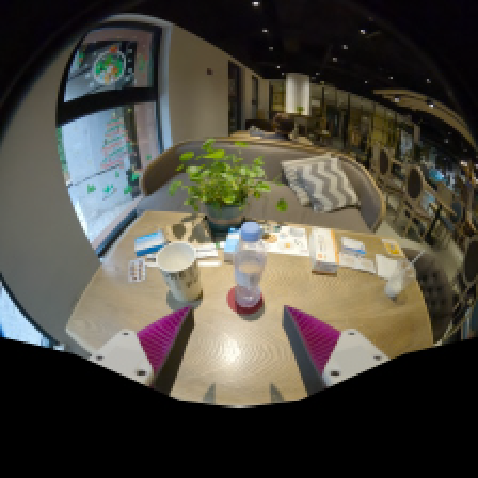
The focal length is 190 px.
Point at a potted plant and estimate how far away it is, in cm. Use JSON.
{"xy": [225, 184], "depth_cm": 52.5}
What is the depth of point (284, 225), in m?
0.69
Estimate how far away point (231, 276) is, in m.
0.51
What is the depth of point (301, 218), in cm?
113.7
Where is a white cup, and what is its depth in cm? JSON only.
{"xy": [176, 261], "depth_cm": 42.7}
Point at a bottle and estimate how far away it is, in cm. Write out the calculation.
Pixel: (250, 257)
Endpoints: (235, 265), (263, 265)
Size in the image = 263 − 235 = 28 px
True size ≈ 5.0 cm
Depth = focal length × true size / size in the image = 190 × 5.0 / 28 = 33.9 cm
